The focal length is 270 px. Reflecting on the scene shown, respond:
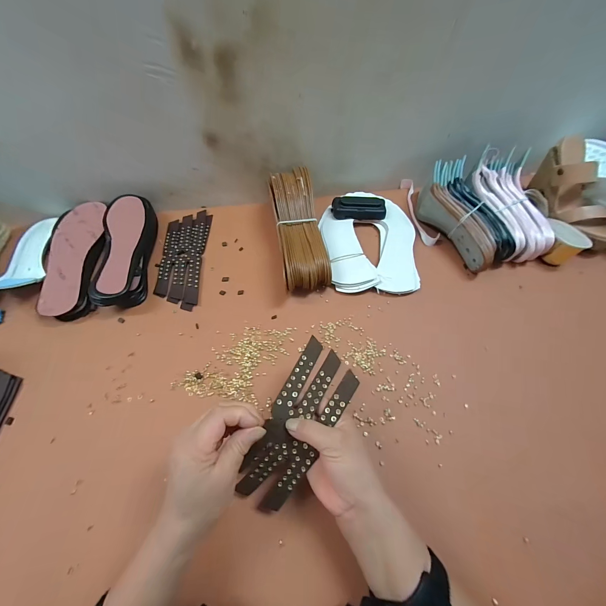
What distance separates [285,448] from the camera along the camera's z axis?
27.8 centimetres

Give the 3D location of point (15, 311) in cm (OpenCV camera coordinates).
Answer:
(-45.7, 1.4, 42.5)

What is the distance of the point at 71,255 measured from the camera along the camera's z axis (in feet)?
1.467

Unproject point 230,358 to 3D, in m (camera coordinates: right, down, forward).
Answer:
(-0.108, 0.082, 0.398)

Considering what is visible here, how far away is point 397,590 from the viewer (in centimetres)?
22.1

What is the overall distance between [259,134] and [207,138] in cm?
9.1

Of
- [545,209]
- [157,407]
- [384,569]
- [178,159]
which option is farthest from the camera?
[545,209]

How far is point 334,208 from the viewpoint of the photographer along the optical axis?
535 mm

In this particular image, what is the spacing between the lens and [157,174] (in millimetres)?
511

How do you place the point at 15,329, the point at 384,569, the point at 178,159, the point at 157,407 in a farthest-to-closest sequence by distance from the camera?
the point at 178,159 → the point at 15,329 → the point at 157,407 → the point at 384,569

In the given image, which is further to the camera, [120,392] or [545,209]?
[545,209]

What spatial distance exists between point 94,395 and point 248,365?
0.206m

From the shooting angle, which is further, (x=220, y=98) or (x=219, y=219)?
(x=219, y=219)

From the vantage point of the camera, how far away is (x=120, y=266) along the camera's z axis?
42.0cm

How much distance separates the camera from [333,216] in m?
0.540

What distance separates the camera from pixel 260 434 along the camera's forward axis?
24.9cm

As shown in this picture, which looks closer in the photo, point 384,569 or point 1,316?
point 384,569

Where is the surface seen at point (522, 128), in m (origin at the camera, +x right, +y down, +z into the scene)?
(0.615, -0.487, 0.747)

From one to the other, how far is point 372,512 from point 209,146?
0.573 metres

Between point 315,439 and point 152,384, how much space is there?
25.1cm

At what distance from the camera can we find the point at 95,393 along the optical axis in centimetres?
36.2

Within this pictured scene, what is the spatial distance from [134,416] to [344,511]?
0.928ft

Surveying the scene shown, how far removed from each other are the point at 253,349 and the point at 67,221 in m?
0.423
